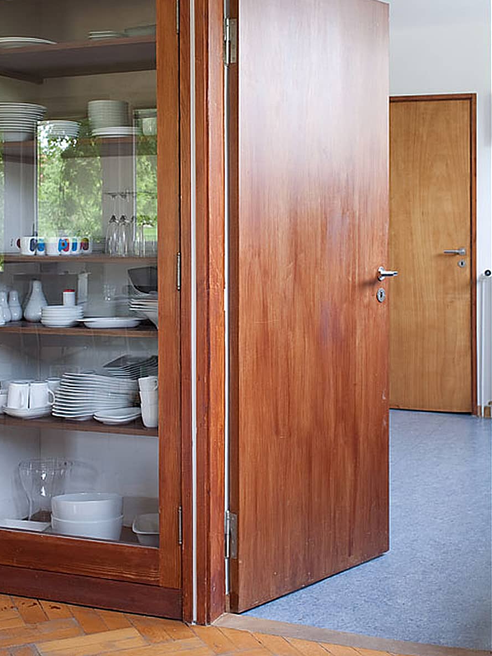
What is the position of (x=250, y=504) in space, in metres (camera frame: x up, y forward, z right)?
(-0.57, 3.09, 0.01)

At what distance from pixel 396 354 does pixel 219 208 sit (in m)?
3.99

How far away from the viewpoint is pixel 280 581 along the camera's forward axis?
3.24m

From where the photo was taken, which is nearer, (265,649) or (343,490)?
(265,649)

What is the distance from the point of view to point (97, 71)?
2991 mm

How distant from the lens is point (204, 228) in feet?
9.45

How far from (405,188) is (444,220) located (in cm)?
35

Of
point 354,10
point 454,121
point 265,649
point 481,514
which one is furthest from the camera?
point 454,121

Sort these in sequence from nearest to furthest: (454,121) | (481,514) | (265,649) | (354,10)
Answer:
(265,649)
(354,10)
(481,514)
(454,121)

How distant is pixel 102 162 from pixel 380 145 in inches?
43.9

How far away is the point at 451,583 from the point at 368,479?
0.46 m

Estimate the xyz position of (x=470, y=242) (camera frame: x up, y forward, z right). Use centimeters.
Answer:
(59, 655, 154)

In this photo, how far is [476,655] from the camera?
280 centimetres

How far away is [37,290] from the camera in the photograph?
10.3ft

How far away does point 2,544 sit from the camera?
320 centimetres

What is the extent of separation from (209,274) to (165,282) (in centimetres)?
15

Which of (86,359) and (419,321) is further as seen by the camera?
(419,321)

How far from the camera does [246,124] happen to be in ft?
9.78

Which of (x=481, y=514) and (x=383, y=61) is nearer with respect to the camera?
(x=383, y=61)

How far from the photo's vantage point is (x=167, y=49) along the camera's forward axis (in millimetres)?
2866

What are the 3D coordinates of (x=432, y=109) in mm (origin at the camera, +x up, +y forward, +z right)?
(1519, 6546, 1298)

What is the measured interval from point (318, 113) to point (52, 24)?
0.94 m

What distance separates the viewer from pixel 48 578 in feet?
10.3
